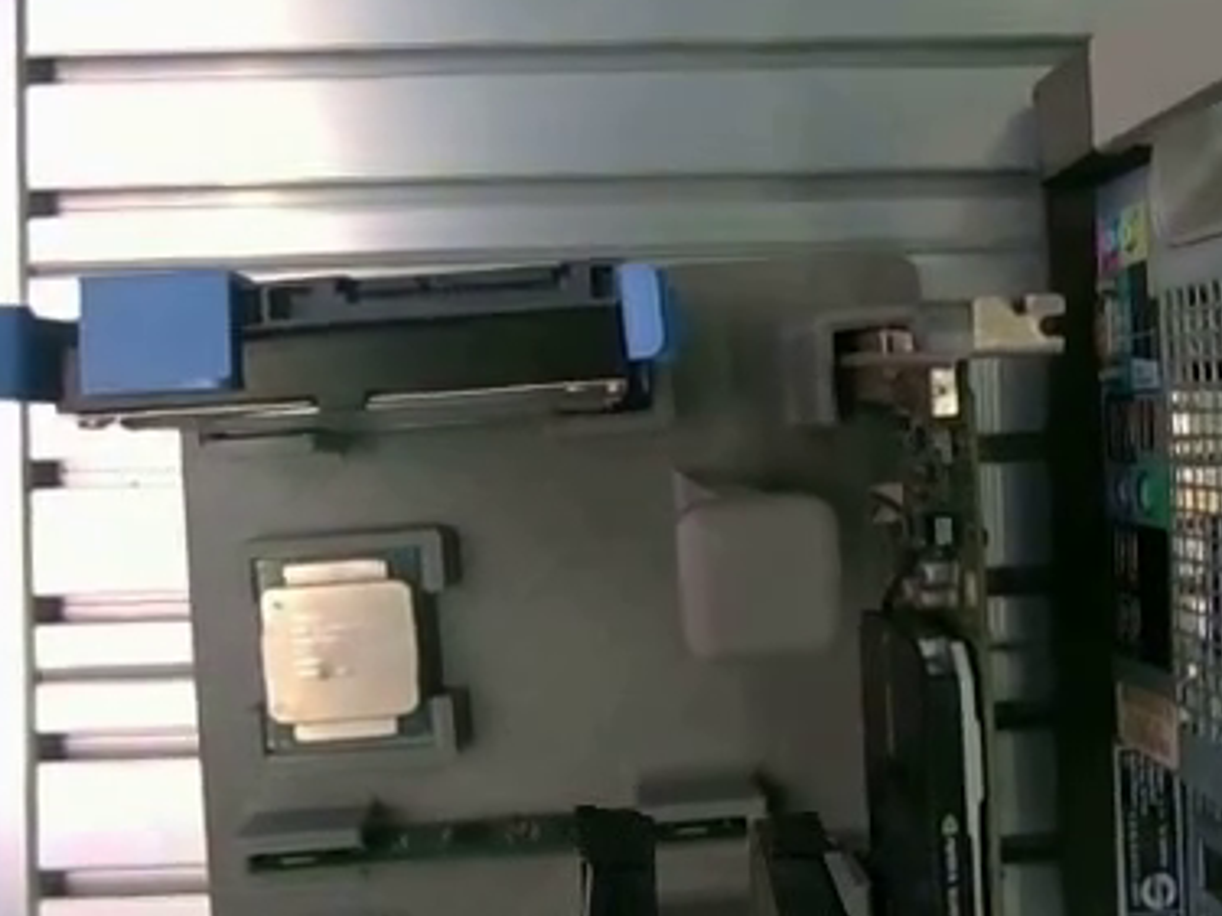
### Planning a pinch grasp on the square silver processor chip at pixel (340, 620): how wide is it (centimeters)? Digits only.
4.3

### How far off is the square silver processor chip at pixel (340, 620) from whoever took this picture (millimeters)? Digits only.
356

